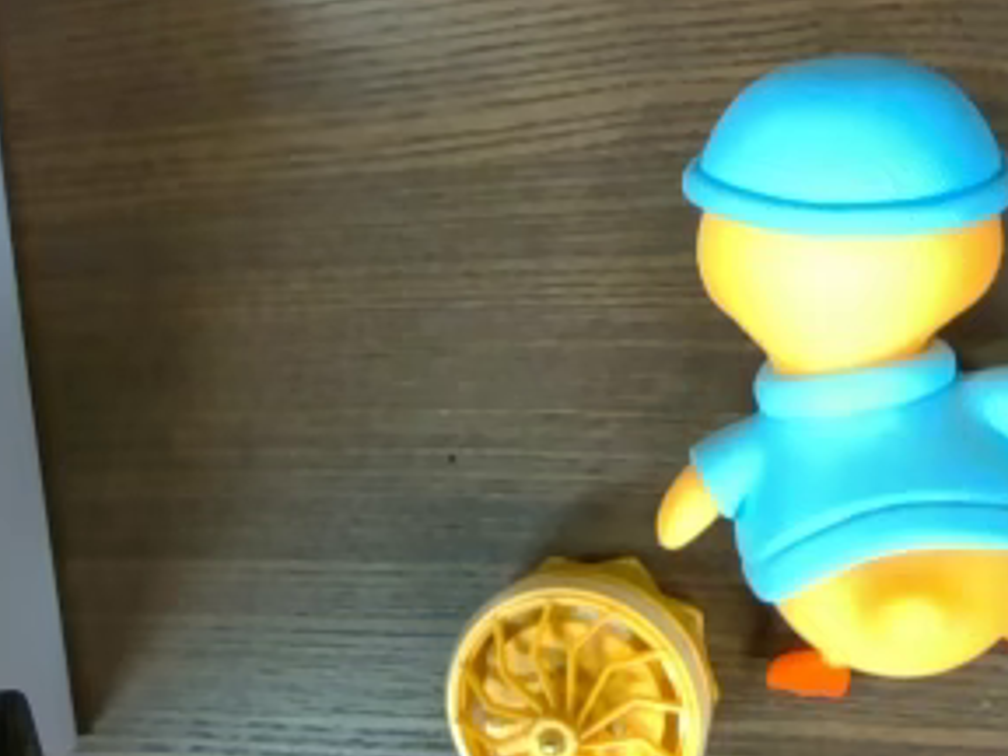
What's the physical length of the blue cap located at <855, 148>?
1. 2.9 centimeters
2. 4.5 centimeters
2
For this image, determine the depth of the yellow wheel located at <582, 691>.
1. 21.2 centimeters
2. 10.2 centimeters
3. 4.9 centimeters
1
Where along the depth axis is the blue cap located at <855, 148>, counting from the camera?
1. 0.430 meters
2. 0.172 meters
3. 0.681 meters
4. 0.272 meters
2
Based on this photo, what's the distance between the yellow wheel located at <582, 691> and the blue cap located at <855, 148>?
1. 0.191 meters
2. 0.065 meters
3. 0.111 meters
3
